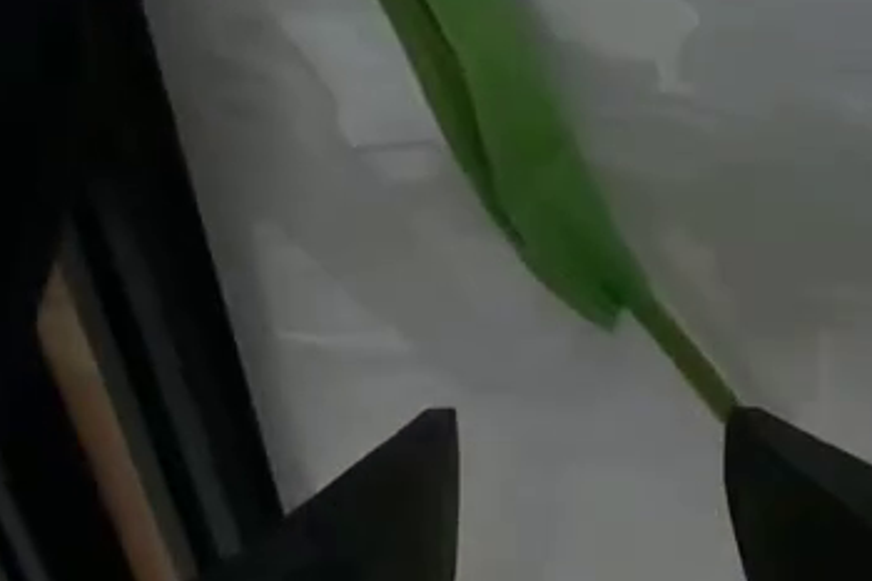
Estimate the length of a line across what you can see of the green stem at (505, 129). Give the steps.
Actual size ≈ 1.8 cm
Edge pixels: (454, 157), (559, 100)
Apparent size = √((559 - 454)² + (157 - 100)²) = 119 px
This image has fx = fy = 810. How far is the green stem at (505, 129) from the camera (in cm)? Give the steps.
Distance from the camera = focal length · actual size / apparent size = 810 · 1.8 / 119 = 12.3 cm
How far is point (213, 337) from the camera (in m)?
0.154
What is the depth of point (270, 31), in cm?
13.0
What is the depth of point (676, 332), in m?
0.136
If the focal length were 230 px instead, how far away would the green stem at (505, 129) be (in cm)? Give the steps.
Distance from the camera = focal length · actual size / apparent size = 230 · 1.8 / 119 = 3.5 cm
